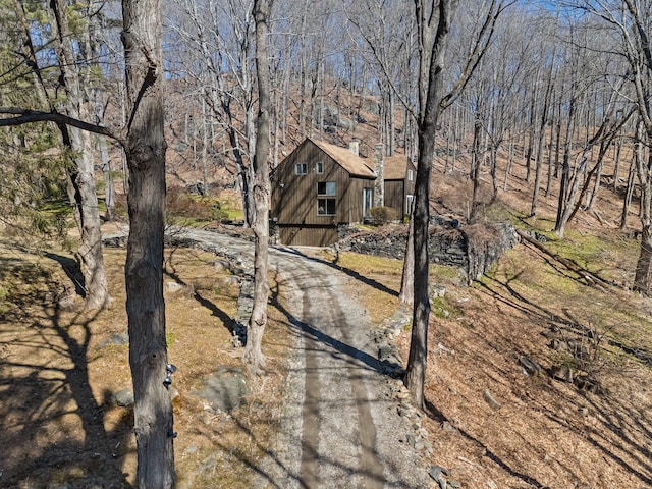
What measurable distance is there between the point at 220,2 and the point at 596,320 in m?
27.3

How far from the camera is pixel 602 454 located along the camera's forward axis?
27.6ft

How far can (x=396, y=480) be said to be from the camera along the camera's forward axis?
5.93 meters

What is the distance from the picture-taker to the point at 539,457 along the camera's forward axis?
7.82 metres

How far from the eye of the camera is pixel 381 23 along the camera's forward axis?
1350cm

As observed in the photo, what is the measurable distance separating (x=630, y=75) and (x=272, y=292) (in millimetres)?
18572

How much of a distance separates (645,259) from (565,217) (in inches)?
437

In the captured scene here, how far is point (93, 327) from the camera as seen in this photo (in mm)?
9594

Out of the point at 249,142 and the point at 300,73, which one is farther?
the point at 300,73

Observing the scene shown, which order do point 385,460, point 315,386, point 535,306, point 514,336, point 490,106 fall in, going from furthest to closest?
point 490,106
point 535,306
point 514,336
point 315,386
point 385,460

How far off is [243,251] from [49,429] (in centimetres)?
1364

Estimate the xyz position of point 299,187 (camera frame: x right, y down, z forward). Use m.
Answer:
(-2.00, -4.18, 26.70)

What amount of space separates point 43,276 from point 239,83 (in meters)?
15.2

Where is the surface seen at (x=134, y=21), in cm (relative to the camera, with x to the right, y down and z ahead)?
(-209, -243, 394)

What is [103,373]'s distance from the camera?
7852 mm

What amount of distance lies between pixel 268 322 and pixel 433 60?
8.45 m

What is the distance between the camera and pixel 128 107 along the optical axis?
416cm

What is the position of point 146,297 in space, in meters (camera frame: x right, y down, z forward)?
(-2.07, 0.61, 4.15)

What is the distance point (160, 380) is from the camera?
14.0 ft

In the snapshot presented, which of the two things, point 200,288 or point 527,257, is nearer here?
point 200,288

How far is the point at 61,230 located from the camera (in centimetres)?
902

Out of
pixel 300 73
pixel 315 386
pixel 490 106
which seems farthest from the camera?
pixel 300 73

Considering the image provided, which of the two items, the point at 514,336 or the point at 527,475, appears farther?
the point at 514,336
